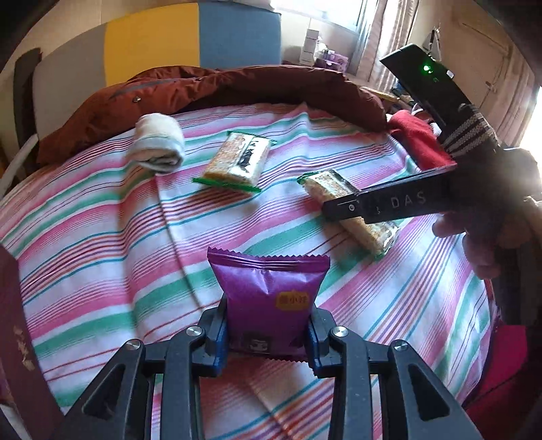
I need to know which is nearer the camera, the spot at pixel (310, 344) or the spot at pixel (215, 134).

spot at pixel (310, 344)

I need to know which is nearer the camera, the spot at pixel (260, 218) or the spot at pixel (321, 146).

spot at pixel (260, 218)

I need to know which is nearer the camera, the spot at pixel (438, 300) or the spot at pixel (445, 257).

spot at pixel (438, 300)

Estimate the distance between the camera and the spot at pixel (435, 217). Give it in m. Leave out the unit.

0.216

